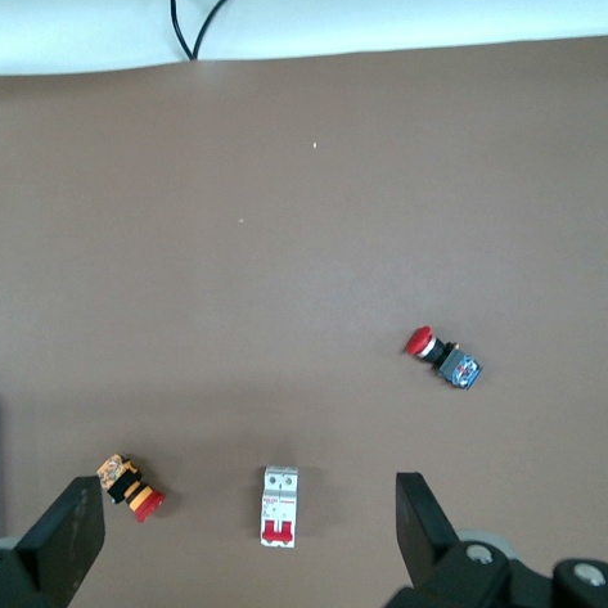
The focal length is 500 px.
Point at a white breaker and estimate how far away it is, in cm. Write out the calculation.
Position in the image: (277, 531)
Endpoints: (277, 545), (281, 467)
Size in pixels = sqrt((281 - 277)^2 + (545 - 467)^2) = 78 px
Real size: about 7.8 cm
Depth = focal length * real size / size in pixels = 500 * 7.8 / 78 = 50.0 cm
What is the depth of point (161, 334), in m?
0.593
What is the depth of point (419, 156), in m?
0.596
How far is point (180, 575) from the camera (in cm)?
57.3
